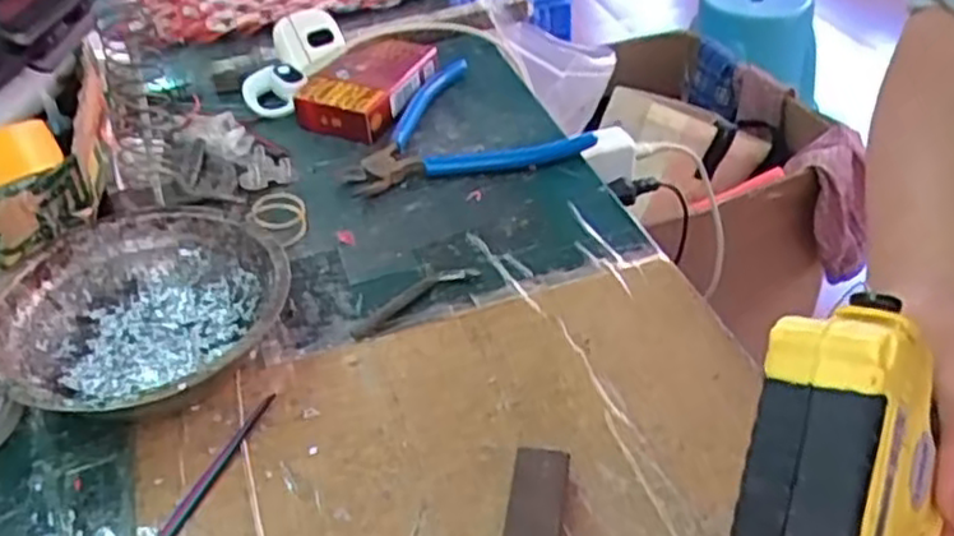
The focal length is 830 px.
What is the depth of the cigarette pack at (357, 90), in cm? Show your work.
Opposite edges: (298, 122), (434, 46)
Real size parallel to the image plane ≈ 10.1 cm
Apparent size = √((434 − 298)² + (122 − 46)²) = 156 px
Depth = focal length × real size ÷ apparent size = 830 × 10.1 ÷ 156 = 53.7 cm
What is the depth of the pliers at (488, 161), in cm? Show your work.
Opposite edges: (348, 181), (597, 137)
Real size parallel to the image plane ≈ 15.7 cm
Apparent size = √((597 − 348)² + (181 − 137)²) = 253 px
Depth = focal length × real size ÷ apparent size = 830 × 15.7 ÷ 253 = 51.5 cm
